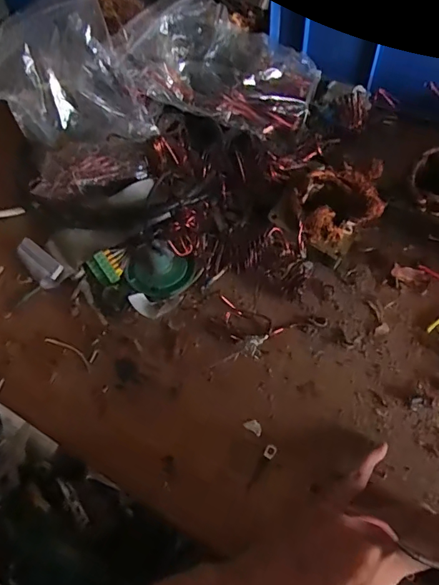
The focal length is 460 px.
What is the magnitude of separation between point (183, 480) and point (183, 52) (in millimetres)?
456

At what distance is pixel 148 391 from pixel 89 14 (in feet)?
1.12

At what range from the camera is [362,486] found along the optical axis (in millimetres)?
314

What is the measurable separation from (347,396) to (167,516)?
0.545 ft

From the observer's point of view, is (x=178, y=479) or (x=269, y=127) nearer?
(x=178, y=479)

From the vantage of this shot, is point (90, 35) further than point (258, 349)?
Yes

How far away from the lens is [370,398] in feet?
1.21

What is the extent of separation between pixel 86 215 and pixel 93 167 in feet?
0.17

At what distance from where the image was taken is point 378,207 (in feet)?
1.39

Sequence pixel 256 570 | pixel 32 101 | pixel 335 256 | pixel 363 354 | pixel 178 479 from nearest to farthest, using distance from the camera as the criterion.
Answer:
pixel 256 570 → pixel 178 479 → pixel 363 354 → pixel 335 256 → pixel 32 101

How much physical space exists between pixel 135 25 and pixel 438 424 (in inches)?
19.36

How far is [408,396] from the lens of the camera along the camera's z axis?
36.9 centimetres

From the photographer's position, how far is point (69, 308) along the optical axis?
42.8 centimetres

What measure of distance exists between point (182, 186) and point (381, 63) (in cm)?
29.6

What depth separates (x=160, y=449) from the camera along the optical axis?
35.8 centimetres

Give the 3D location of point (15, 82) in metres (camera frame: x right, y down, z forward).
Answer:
(-0.210, -0.217, 0.489)

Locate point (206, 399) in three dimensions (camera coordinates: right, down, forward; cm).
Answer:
(-1.1, 8.9, 37.8)

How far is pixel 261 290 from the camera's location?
1.412ft

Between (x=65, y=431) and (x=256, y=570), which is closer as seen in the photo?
(x=256, y=570)

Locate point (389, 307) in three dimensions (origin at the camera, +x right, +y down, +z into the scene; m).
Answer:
(0.157, 0.014, 0.419)

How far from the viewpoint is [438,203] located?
42.7 centimetres

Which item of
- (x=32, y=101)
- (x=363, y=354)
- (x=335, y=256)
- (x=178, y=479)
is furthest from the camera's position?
(x=32, y=101)

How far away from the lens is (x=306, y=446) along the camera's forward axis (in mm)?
343
